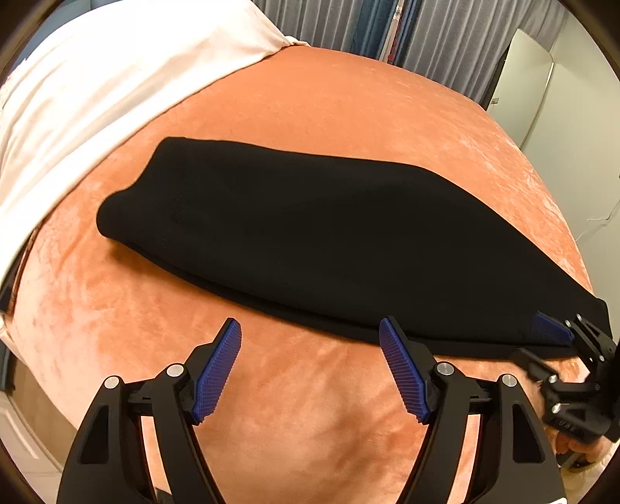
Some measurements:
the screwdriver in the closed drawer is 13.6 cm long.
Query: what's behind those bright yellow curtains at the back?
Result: the curtains at the back are mostly grey, not bright yellow.
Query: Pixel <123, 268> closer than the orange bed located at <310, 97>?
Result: yes
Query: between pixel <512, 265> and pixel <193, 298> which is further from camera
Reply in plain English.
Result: When pixel <512, 265> and pixel <193, 298> are compared by camera distance, the farther is pixel <512, 265>.
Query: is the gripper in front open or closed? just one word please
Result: open
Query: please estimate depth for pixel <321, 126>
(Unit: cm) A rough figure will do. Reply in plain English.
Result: In this image, the depth of pixel <321, 126> is roughly 36cm.
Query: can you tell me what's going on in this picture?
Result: a black cloth lies folded on an orange-covered bed, with a gripper in front, part of another at the right, and a pale sheet at the upper left.
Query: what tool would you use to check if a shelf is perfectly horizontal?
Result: a spirit level
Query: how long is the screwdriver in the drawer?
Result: 13.6 cm
